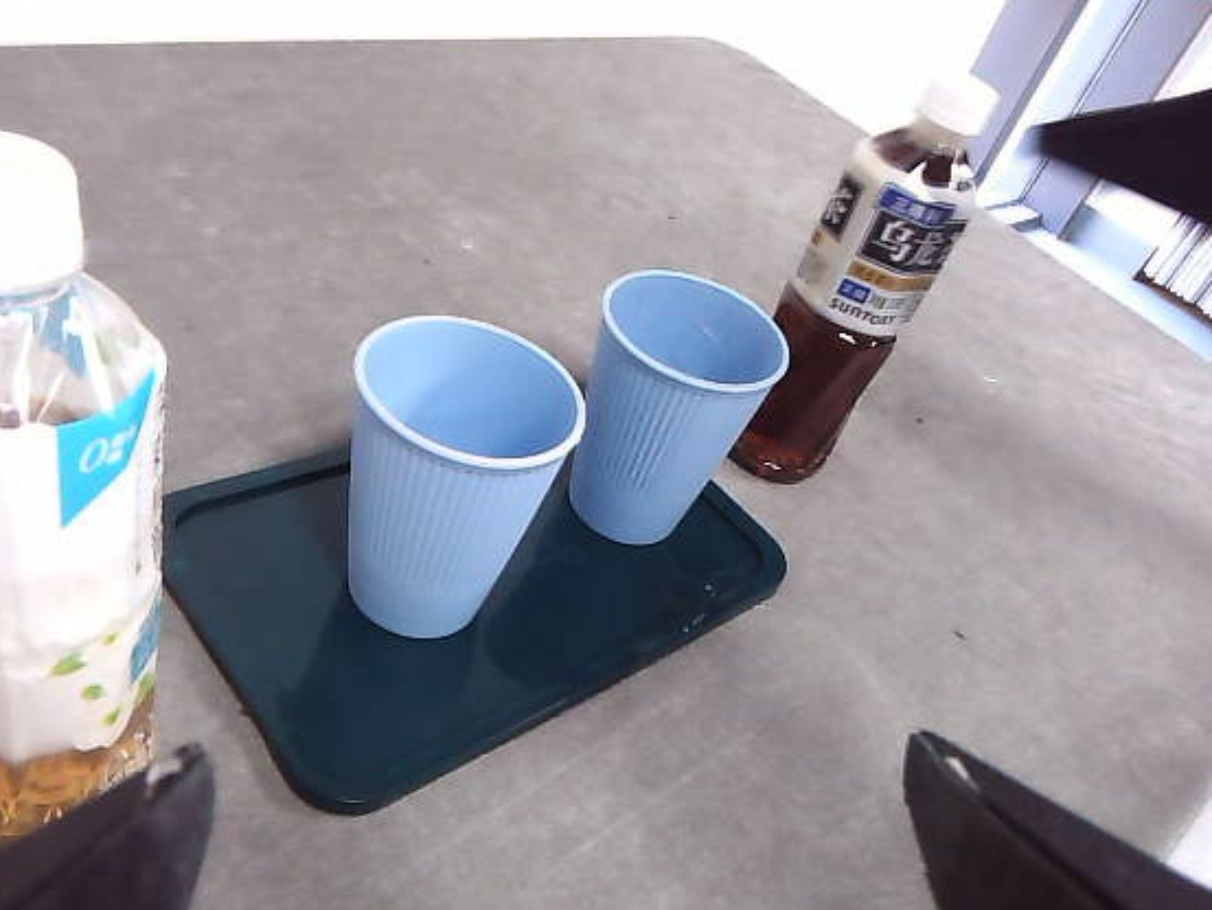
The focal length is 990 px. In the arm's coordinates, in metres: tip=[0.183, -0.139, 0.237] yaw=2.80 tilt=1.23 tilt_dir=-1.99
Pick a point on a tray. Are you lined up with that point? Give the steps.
Tray: at (367, 713)
Going straight down, the gripper lands: below the image
Error right in the image ≈ -0.028 m
Error up in the image ≈ 0.162 m
Image right, in the arm's axes = (cos(yaw), sin(yaw)) = (cos(2.80), sin(2.80)) = (-0.942, 0.335)
Image up, in the arm's axes = (-sin(yaw), cos(yaw)) = (-0.335, -0.942)
Move = error right × image right + error up × image up = -0.028 × (-0.942, 0.335) + 0.162 × (-0.335, -0.942) = (-0.028, -0.162) m
Goal = tip + move = (0.183, -0.139) + (-0.028, -0.162) = (0.155, -0.301) m
Distance to move = √((-0.028)² + (-0.162)²) = 0.164 m
Lined up (within 0.02 m)? 0.164 ≥ 0.02, so no
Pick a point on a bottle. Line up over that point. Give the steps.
Bottle: at (7, 382)
Going straight down, the gripper lands: below the image
Error right in the image ≈ -0.107 m
Error up in the image ≈ 0.096 m
Image right, in the arm's axes = (cos(yaw), sin(yaw)) = (cos(2.80), sin(2.80)) = (-0.942, 0.335)
Image up, in the arm's axes = (-sin(yaw), cos(yaw)) = (-0.335, -0.942)
Move = error right × image right + error up × image up = -0.107 × (-0.942, 0.335) + 0.096 × (-0.335, -0.942) = (0.069, -0.126) m
Goal = tip + move = (0.183, -0.139) + (0.069, -0.126) = (0.252, -0.265) m
Distance to move = √(0.069² + (-0.126)²) = 0.144 m
Lined up before moving (within 0.02 m)? 0.144 ≥ 0.02, so no
